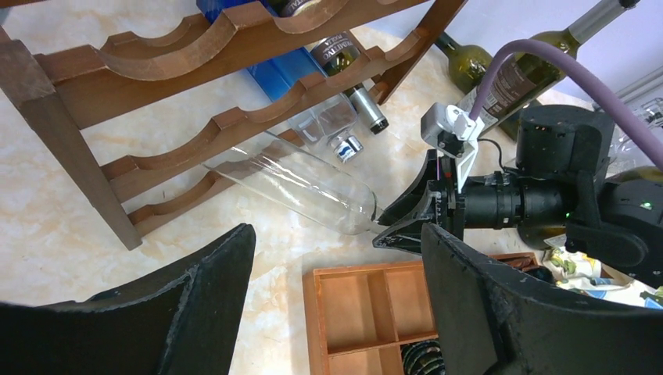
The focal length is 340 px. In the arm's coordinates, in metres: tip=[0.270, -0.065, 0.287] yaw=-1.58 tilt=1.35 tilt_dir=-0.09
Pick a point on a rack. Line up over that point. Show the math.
Rack: at (77, 86)
Going straight down, the gripper lands at: (254, 307)
Error right in the picture ≈ -0.120 m
Error up in the picture ≈ 0.059 m
Picture right, in the arm's axes = (cos(yaw), sin(yaw)) = (cos(-1.58), sin(-1.58)) = (-0.009, -1.000)
Picture up, in the arm's axes = (-sin(yaw), cos(yaw)) = (1.000, -0.009)
Move = error right · picture right + error up · picture up = -0.120 · (-0.009, -1.000) + 0.059 · (1.000, -0.009) = (0.060, 0.119) m
Goal = tip + move = (0.270, -0.065) + (0.060, 0.119) = (0.330, 0.054) m
Length of the move = √(0.060² + 0.119²) = 0.133 m
Lined up to begin with (within 0.02 m)? 0.133 ≥ 0.02, so no
